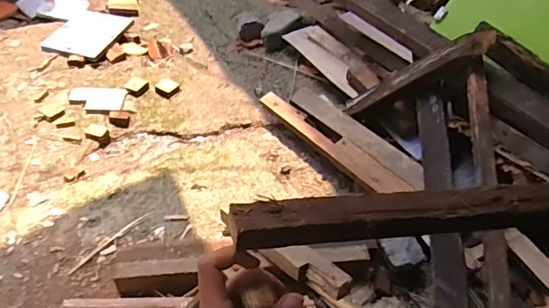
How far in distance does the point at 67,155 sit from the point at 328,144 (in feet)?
2.361

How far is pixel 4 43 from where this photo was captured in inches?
67.70

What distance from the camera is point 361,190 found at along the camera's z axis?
1224 mm

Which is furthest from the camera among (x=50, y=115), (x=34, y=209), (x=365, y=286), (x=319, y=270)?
(x=50, y=115)

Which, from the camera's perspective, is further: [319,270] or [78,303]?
[319,270]

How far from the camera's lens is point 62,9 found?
1868mm

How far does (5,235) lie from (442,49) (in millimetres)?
1123

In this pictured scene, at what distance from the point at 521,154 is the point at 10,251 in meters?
1.159

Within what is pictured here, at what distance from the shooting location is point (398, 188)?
1126 mm

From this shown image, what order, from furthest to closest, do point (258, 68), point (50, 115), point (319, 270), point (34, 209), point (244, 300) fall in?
point (258, 68) → point (50, 115) → point (34, 209) → point (319, 270) → point (244, 300)

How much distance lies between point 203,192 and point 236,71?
0.534 metres

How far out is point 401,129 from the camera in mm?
1266

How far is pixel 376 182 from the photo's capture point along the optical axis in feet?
3.771

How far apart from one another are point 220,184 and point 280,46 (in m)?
0.617

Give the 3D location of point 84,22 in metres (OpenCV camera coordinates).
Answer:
(-0.709, -0.491, 1.770)

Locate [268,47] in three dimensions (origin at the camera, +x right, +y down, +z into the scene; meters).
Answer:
(-0.025, -0.356, 1.654)

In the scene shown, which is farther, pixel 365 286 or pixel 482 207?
pixel 365 286

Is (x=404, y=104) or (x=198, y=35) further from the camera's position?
(x=198, y=35)

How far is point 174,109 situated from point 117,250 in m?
0.542

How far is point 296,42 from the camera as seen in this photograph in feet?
5.176

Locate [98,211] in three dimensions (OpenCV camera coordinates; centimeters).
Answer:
(-43.9, 14.4, 116.2)

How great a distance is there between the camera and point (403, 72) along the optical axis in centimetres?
120.8

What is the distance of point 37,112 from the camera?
142.6cm
